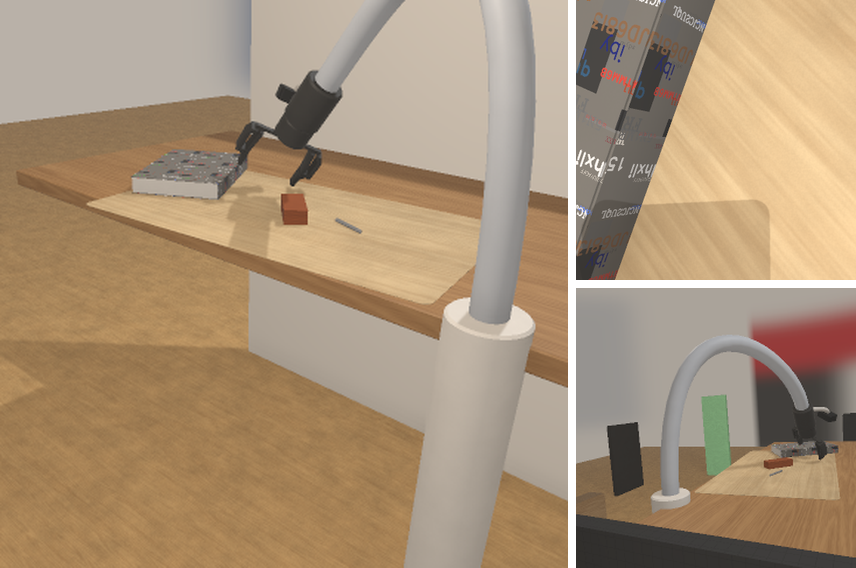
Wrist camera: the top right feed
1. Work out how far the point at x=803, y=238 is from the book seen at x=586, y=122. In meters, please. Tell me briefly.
The Euclidean distance from the point at x=803, y=238 to the book seen at x=586, y=122 measures 0.086 meters.
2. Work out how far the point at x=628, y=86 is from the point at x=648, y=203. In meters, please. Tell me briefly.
The Euclidean distance from the point at x=628, y=86 to the point at x=648, y=203 measures 0.052 meters.
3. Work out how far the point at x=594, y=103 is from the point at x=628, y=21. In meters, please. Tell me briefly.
The Euclidean distance from the point at x=594, y=103 to the point at x=628, y=21 measures 0.031 meters.
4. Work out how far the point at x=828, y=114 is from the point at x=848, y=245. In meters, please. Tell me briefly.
The Euclidean distance from the point at x=828, y=114 to the point at x=848, y=245 measures 0.044 meters.
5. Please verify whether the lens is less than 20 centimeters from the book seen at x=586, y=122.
yep
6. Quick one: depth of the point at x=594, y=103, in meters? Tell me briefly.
The distance between the lens and the point at x=594, y=103 is 0.149 meters.
